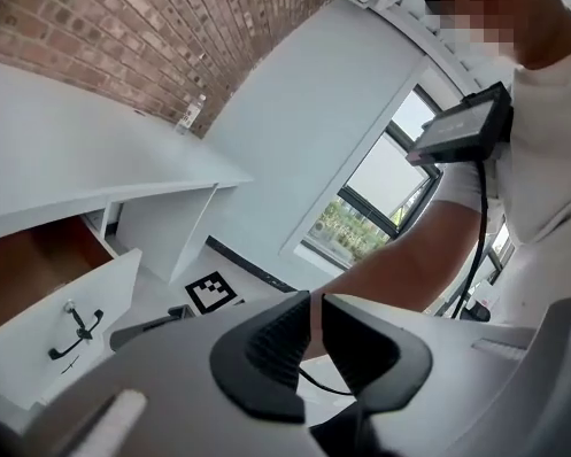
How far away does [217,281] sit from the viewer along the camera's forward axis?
228mm

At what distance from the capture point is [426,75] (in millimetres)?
1012

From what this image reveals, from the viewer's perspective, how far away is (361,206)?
1.607 meters

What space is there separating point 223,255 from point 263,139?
40.15 inches

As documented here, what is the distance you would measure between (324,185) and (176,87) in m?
1.188

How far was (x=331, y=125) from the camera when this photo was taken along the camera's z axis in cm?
119.8

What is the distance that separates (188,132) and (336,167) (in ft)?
3.613

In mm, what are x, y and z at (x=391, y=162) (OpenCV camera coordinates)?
(1127, -708, 1561)

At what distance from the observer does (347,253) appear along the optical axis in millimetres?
1823

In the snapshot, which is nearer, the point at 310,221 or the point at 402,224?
the point at 310,221

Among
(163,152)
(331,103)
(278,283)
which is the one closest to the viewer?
(163,152)

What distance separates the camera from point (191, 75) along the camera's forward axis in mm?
716

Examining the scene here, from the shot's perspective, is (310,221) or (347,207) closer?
(310,221)

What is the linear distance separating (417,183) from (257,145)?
1.774 m

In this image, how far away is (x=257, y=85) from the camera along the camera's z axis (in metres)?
1.143

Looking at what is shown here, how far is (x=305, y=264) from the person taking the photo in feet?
4.989

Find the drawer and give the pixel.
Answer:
(16, 342)

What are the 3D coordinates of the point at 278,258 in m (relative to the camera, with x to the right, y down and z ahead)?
(-0.062, 0.265, 1.517)
